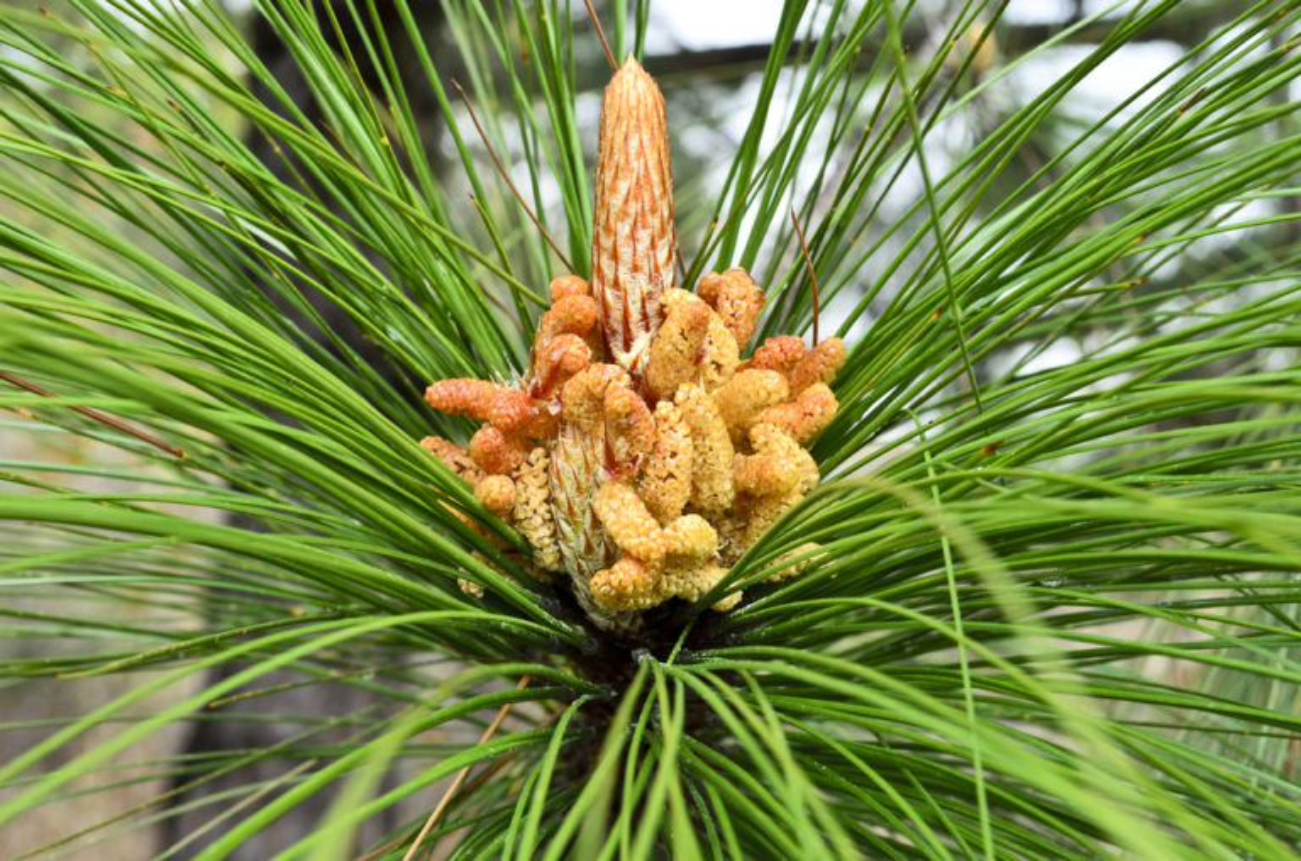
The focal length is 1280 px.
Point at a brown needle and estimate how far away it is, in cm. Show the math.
Pixel: (507, 178)
Edges: (453, 82), (571, 272)
Size in the image = sqrt((571 - 453)^2 + (272 - 82)^2) = 224 px
Actual size ≈ 3.8 cm
Distance from the camera = focal length * actual size / size in the image = 1280 * 3.8 / 224 = 21.7 cm
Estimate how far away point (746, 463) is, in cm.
18.1
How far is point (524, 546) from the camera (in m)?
0.187
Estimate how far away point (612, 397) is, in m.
0.171
